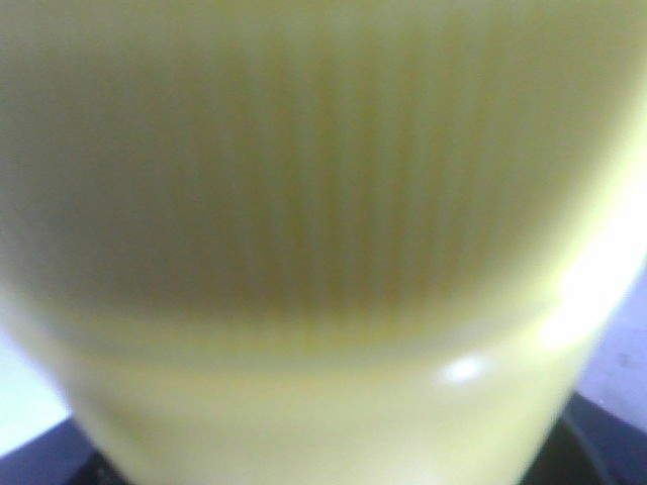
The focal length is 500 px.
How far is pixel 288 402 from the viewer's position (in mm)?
129

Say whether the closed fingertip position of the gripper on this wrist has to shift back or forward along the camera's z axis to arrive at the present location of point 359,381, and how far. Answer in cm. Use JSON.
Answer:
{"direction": "forward", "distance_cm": 2.4}

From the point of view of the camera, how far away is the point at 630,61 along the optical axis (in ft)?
0.540

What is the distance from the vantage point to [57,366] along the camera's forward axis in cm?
17.0

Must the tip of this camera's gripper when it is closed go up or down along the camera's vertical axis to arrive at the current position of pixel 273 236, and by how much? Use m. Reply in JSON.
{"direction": "up", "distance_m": 0.030}

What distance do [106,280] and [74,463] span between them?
0.331 feet

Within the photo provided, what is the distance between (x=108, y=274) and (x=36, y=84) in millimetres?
67

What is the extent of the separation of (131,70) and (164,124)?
0.019 m

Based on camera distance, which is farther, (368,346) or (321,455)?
(368,346)

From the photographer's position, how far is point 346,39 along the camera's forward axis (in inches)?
6.00

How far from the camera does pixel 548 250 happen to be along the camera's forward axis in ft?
0.664

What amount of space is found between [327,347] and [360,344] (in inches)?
0.45

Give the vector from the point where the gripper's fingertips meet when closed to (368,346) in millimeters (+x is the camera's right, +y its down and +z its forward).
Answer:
(13, 7, 51)

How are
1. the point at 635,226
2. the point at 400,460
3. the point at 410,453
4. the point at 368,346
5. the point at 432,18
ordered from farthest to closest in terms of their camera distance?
the point at 635,226 > the point at 368,346 > the point at 432,18 > the point at 400,460 > the point at 410,453

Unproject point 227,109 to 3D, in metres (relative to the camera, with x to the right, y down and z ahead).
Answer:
(-0.030, -0.039, 0.160)

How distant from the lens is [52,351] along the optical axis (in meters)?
0.178

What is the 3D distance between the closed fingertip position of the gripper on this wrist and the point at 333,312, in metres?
0.058

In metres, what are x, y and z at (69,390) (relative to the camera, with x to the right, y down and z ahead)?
(-0.068, 0.044, 0.137)

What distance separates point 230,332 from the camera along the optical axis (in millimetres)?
178

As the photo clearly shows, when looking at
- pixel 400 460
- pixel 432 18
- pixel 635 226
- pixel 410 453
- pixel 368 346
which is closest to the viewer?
pixel 410 453

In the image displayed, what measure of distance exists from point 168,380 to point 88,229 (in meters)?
0.065

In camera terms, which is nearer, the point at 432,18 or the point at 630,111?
the point at 432,18

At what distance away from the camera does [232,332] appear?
7.02 inches

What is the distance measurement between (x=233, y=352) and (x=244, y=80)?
84 mm

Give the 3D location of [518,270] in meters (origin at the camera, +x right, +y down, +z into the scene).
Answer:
(0.077, 0.015, 0.195)

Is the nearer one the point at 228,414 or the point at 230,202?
the point at 228,414

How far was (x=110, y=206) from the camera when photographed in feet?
0.563
